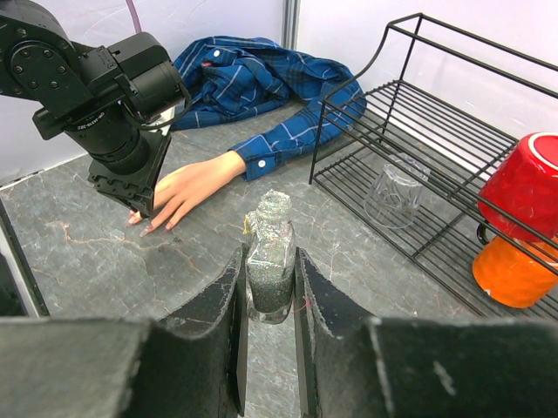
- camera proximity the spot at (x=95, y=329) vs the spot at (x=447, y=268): the spot at (x=95, y=329)
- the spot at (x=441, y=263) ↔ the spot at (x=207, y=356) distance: 52.7 cm
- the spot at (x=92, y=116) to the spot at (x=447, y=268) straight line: 49.2 cm
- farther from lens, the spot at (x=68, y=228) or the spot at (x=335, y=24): the spot at (x=335, y=24)
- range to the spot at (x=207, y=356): 4.7 cm
